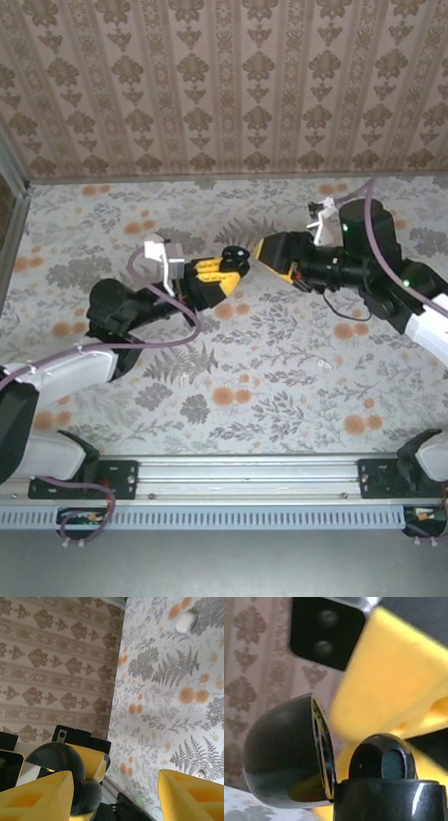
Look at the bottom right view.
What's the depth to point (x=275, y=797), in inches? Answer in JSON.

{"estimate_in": 3.4}

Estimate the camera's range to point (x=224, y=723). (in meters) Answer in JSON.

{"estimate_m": 0.847}

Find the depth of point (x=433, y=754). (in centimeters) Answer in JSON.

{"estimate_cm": 18.2}

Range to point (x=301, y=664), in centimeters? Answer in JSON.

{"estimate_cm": 77.3}

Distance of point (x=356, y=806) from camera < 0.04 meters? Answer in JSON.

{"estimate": false}

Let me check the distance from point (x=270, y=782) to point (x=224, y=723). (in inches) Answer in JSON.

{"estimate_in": 31.1}

